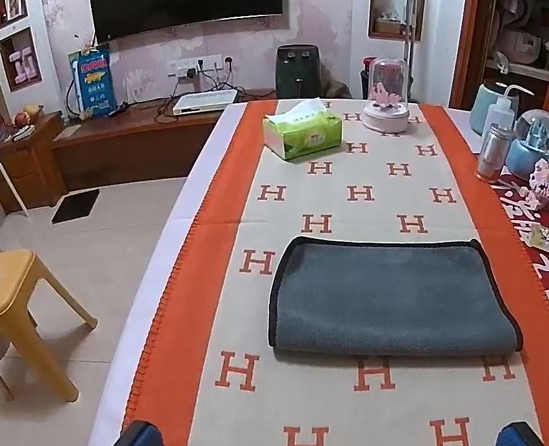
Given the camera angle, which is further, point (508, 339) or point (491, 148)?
point (491, 148)

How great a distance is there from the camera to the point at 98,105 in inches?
89.36

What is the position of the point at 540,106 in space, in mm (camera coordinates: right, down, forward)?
(1241, -649, 1562)

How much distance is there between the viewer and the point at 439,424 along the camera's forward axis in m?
0.337

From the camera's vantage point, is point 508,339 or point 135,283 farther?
point 135,283

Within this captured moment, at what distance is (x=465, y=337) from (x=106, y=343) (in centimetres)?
134.9

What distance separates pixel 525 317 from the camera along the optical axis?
1.431ft

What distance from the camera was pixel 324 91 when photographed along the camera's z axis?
7.289 ft

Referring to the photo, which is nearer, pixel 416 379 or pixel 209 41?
pixel 416 379

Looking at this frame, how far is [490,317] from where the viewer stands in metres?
0.416

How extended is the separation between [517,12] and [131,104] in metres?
2.196

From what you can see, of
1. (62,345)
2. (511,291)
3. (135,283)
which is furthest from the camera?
(135,283)

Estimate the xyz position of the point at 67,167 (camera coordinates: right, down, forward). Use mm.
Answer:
(-1289, -406, 2236)

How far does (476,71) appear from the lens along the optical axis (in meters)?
1.533

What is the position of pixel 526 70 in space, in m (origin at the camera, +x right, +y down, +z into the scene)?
(1.126, -0.800, 1.509)

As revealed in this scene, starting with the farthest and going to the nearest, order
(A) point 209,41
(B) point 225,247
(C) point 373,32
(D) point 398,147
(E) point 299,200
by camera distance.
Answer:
1. (A) point 209,41
2. (C) point 373,32
3. (D) point 398,147
4. (E) point 299,200
5. (B) point 225,247

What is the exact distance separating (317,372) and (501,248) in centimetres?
36.3

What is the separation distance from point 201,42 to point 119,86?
1.957 feet

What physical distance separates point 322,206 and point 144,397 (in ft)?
1.316

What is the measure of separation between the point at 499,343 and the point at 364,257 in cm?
21.5

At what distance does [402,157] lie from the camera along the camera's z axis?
0.777 m

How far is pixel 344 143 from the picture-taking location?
0.829 meters

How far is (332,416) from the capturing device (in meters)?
0.359
